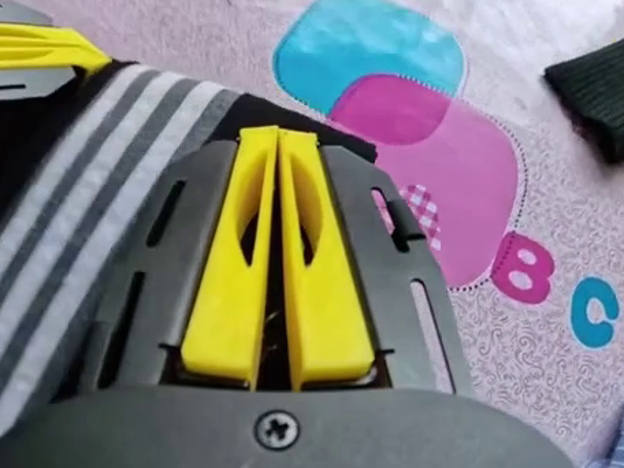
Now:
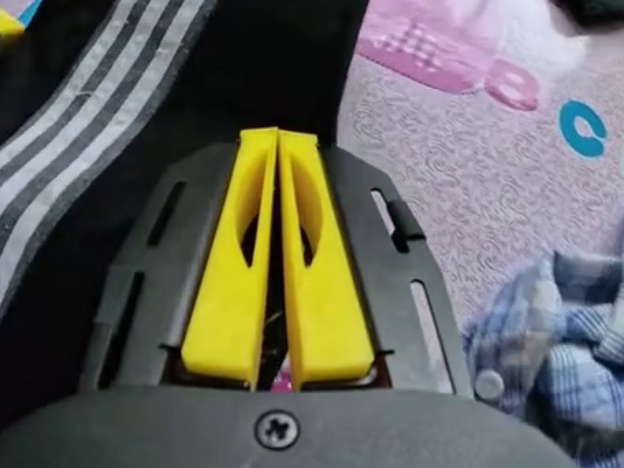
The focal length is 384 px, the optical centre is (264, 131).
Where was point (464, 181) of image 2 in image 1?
hidden
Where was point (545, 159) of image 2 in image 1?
[547, 362]
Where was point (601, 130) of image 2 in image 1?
[614, 309]
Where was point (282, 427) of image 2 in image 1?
on the gripper
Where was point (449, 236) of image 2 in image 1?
hidden
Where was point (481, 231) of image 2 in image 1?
hidden
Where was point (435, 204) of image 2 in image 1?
hidden
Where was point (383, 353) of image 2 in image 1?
on the gripper
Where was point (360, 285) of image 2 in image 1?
on the gripper
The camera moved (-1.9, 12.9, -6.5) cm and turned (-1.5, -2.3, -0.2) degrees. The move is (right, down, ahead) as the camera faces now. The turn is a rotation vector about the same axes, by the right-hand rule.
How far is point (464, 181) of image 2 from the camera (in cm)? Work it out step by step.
Match in image 1: hidden, so can't triangulate
Depth ~ 25.2 cm
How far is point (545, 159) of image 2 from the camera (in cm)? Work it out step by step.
Match in image 1: (547, 362)
Lens distortion: too large to triangulate
Depth ~ 25.1 cm
